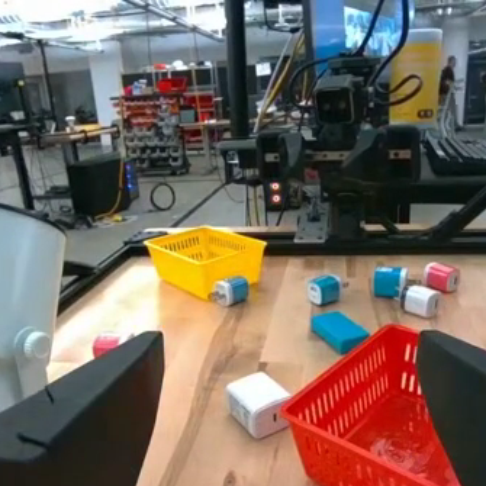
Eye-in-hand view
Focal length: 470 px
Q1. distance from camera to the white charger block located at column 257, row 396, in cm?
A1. 36.2 centimeters

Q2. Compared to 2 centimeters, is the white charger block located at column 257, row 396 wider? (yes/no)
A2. yes

